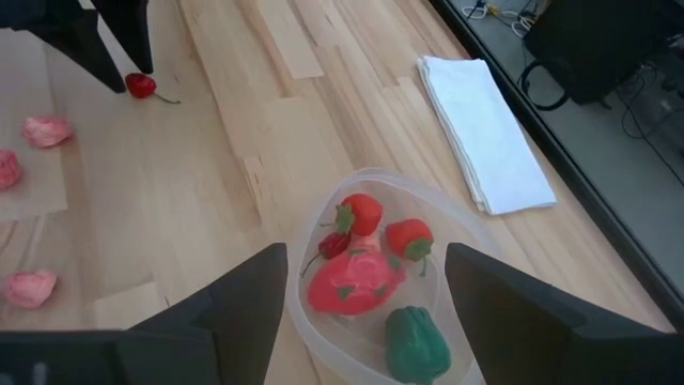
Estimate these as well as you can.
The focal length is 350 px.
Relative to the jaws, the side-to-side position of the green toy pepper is 1.8 inches to the right.
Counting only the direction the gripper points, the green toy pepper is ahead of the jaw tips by 3.6 inches.
